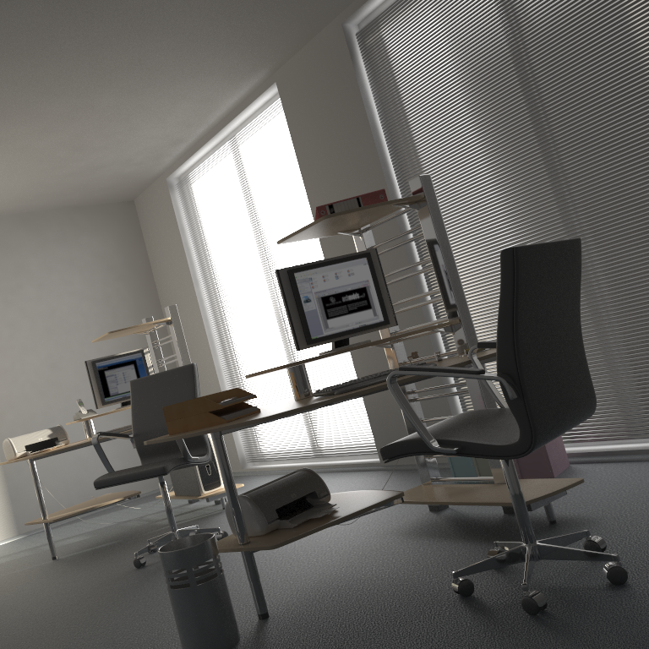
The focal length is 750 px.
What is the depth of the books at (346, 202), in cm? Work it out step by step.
Endpoints: (314, 213), (386, 194)
Physical size ≈ 35.0 cm
Apparent size = √((386 − 314)² + (213 − 194)²) = 74 px
Distance from the camera = focal length × physical size ÷ apparent size = 750 × 35.0 ÷ 74 = 354.7 cm
